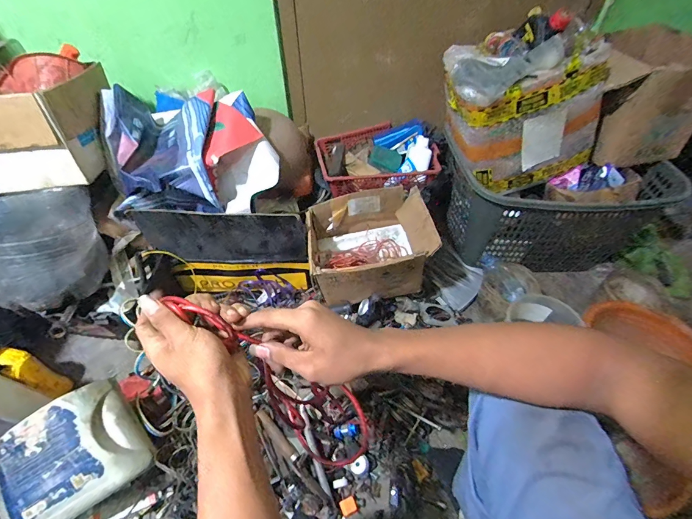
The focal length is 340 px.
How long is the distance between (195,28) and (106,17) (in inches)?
7.76

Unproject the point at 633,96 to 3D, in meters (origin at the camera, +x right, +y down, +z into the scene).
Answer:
(0.685, -0.389, 0.820)

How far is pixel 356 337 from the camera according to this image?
0.349 meters

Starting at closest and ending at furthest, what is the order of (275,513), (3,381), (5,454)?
1. (275,513)
2. (5,454)
3. (3,381)

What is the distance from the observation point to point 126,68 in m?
0.891

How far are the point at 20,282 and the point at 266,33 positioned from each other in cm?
80.0

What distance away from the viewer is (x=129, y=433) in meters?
0.650

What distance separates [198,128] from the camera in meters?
0.756

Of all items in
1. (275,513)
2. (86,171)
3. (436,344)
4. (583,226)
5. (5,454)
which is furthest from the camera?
(583,226)

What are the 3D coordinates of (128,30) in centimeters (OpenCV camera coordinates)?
(-52.9, -55.7, 83.7)

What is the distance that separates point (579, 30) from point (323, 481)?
1.091 metres

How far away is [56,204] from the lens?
0.742m

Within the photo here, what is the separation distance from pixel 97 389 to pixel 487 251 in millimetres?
1008

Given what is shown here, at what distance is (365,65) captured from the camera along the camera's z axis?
101.1 cm

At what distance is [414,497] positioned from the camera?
2.338 feet

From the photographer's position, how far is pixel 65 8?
0.792 metres

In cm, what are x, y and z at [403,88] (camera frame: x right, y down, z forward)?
(16.8, -49.8, 100.5)

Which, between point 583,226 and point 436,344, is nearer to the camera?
point 436,344

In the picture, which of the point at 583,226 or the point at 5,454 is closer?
the point at 5,454

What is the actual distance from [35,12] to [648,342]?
65.51 inches

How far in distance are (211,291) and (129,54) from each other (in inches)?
25.74

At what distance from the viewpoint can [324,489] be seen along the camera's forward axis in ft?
2.259

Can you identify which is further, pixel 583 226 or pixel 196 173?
pixel 583 226
